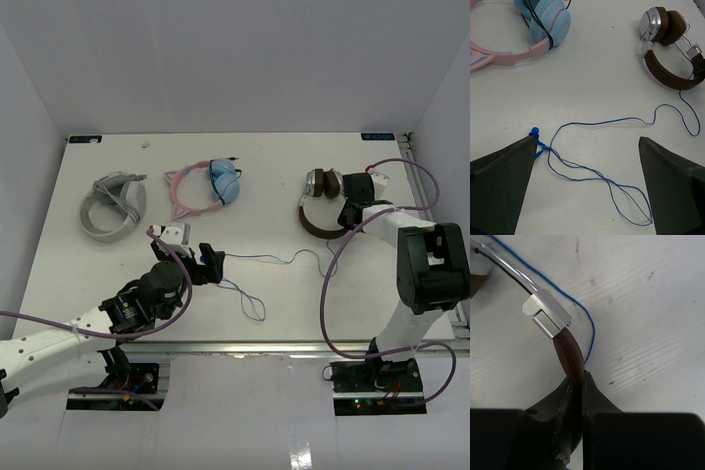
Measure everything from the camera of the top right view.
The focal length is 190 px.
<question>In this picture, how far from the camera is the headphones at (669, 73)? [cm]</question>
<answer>Maybe 41.7 centimetres.</answer>
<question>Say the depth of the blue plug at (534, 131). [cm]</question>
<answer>About 30.7 centimetres.</answer>
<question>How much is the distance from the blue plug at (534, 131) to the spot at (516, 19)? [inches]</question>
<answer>roughly 10.1 inches</answer>
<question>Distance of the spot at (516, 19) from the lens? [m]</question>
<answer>The camera is 0.407 metres from the spot at (516, 19).</answer>
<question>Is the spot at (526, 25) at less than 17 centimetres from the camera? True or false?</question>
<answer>false</answer>
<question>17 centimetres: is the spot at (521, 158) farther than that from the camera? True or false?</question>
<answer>false</answer>
